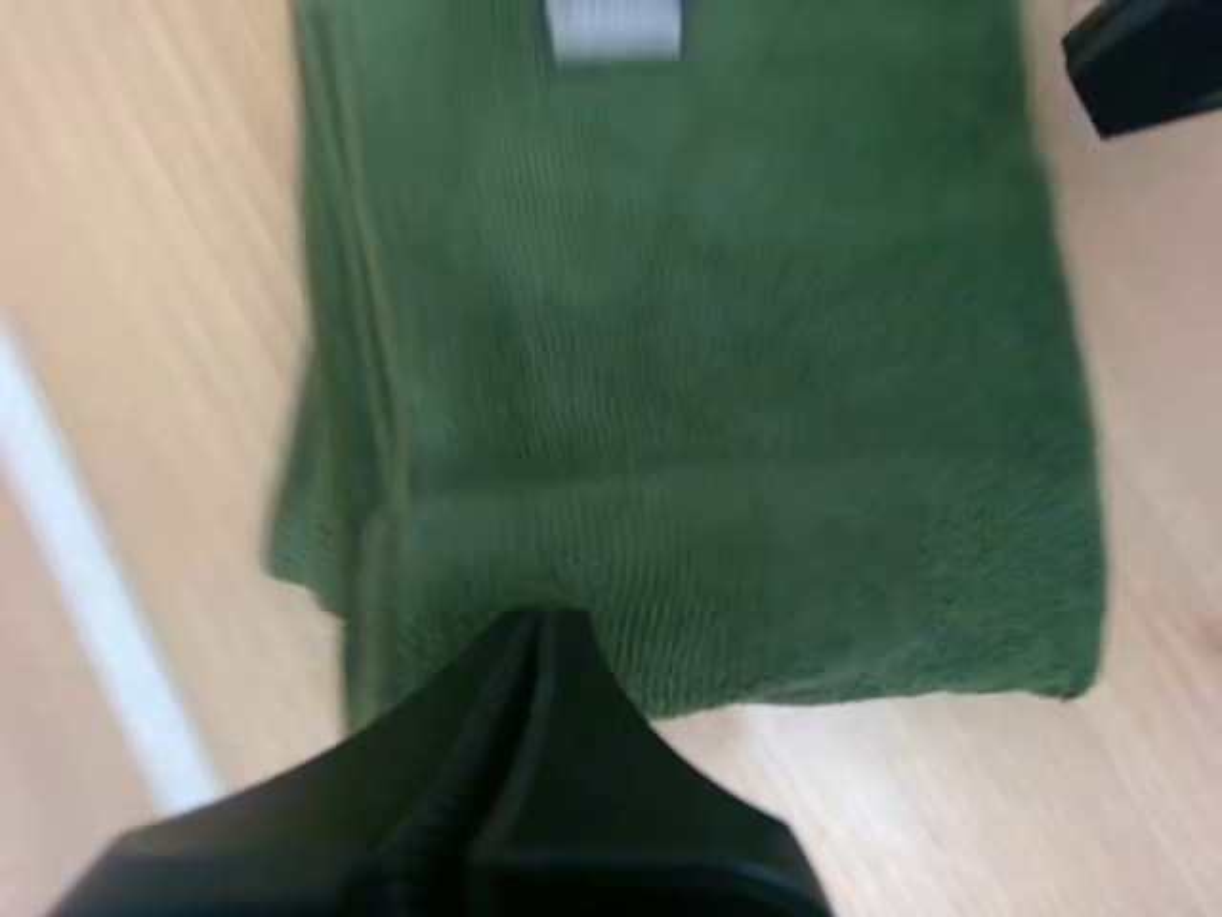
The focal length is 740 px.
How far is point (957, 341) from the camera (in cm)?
19.7
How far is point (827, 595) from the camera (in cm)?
16.6
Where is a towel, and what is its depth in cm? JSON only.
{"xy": [707, 381], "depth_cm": 18.7}
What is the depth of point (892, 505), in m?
0.18
